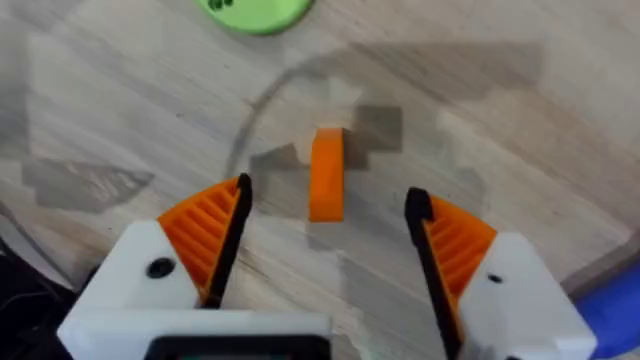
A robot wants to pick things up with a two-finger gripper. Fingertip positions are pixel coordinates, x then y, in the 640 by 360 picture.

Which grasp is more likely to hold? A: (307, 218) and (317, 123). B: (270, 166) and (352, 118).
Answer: A

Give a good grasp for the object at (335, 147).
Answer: [[294, 172], [360, 172]]

